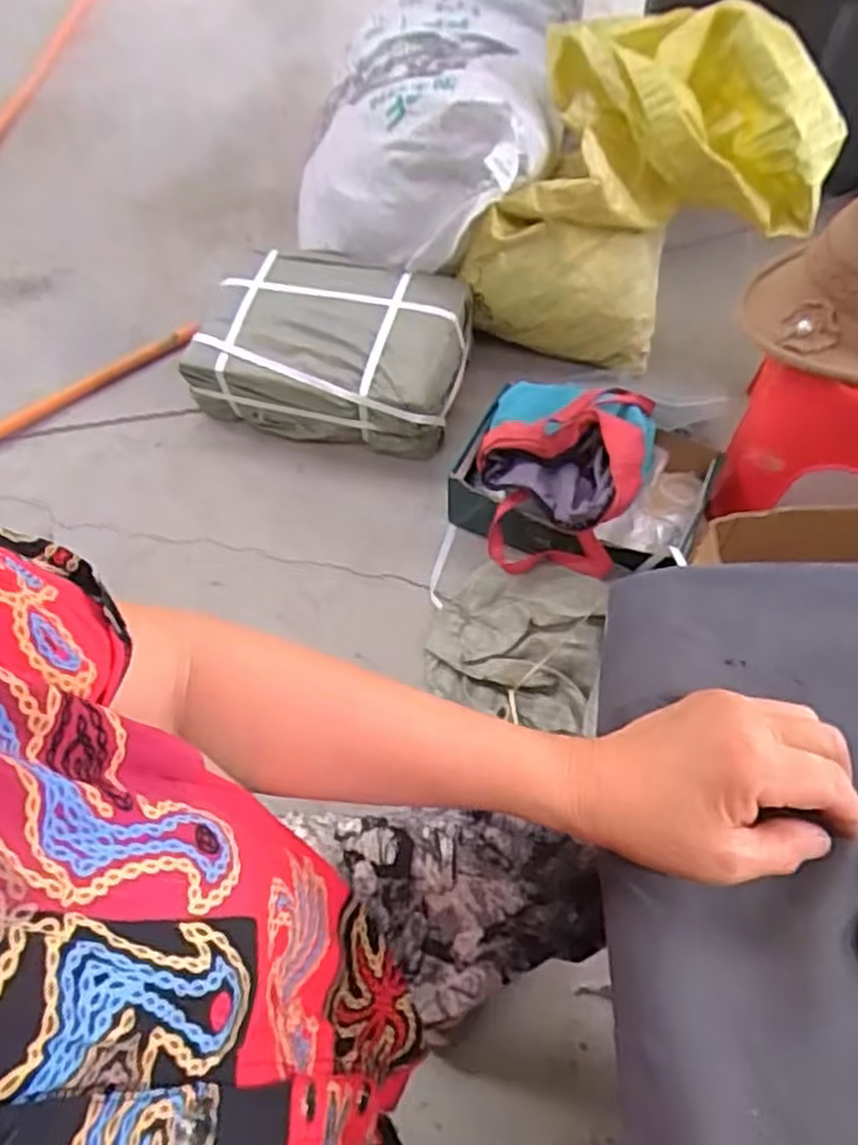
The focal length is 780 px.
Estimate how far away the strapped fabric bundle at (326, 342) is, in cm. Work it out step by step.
Edge pixels: (195, 333), (462, 381)
Real span ≈ 40.5 cm
Span in the image = √((462 - 195)² + (381 - 333)²) = 271 px
Depth = focal length × real span / span in the image = 780 × 40.5 / 271 = 116.6 cm
